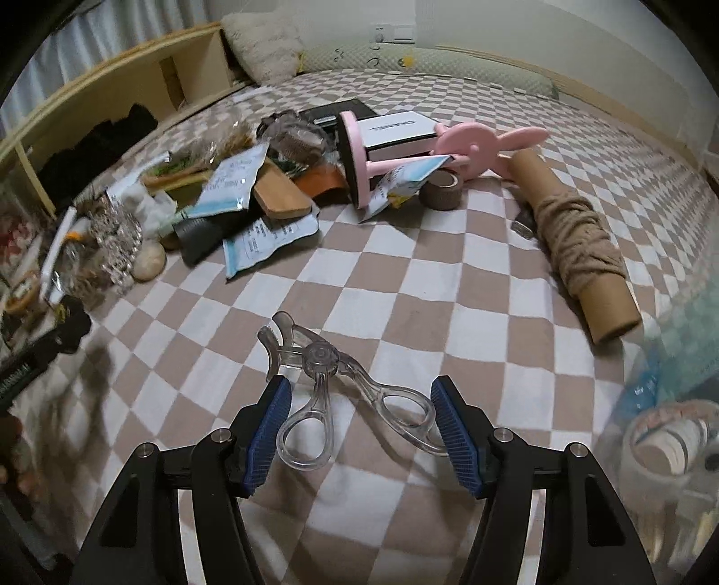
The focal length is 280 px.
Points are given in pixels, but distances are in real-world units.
<question>distance between pixel (x=227, y=388) and pixel (x=296, y=124)? A rough figure will do. Tell me briefly.</question>
<answer>Roughly 27 centimeters.</answer>
<question>What distance is pixel (x=457, y=438) from the camera at? A rough figure will do. Tell me briefly.</question>
<answer>Maybe 8 centimeters.</answer>
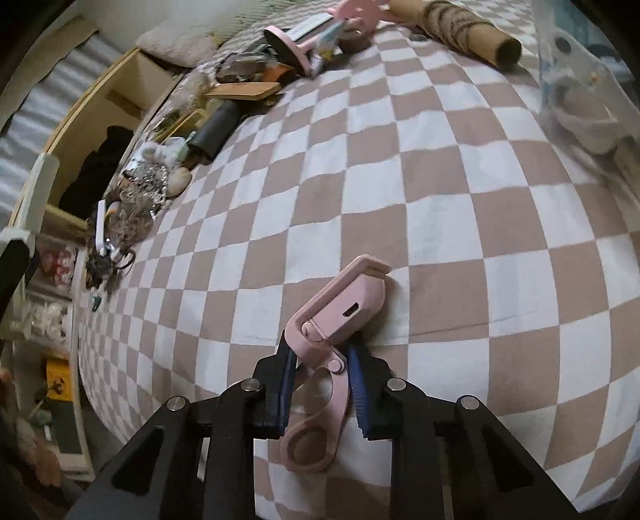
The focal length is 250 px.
<question>distance between pixel (x=174, y=95) and pixel (x=261, y=468)? A rough figure will do. Tell me briefly.</question>
<answer>Roughly 100 centimeters.</answer>
<question>What distance is pixel (x=152, y=383) from the camera at? A rough figure will do. Tell me briefly.</question>
<answer>Maybe 19 centimeters.</answer>
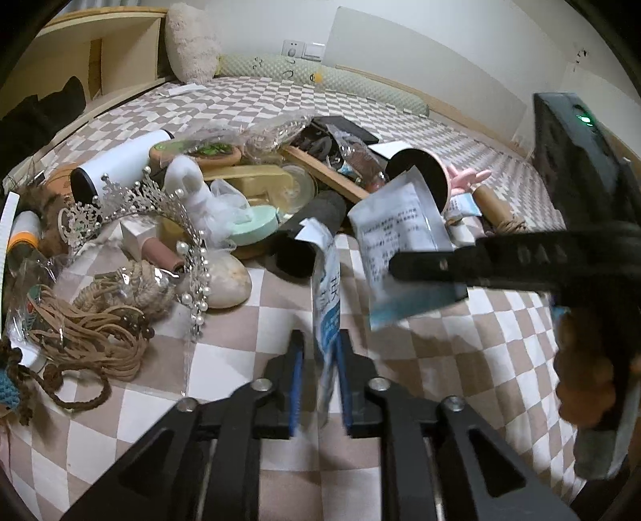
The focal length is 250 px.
<question>distance between pixel (x=411, y=454) and pixel (x=314, y=381)? A rough figure will do. Tell me briefly.</question>
<answer>Roughly 11 centimeters.</answer>
<question>What distance is pixel (x=301, y=419) from the camera at? A rough figure will do. Tell me briefly.</question>
<answer>Maybe 13 centimeters.</answer>
